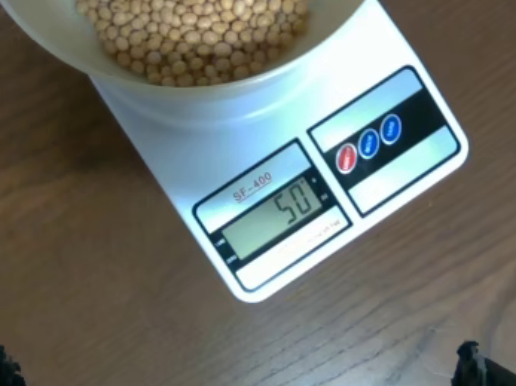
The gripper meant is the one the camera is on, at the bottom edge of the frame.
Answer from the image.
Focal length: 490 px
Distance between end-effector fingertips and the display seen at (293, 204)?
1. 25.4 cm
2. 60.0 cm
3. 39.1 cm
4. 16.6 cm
4
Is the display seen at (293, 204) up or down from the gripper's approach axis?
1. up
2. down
2
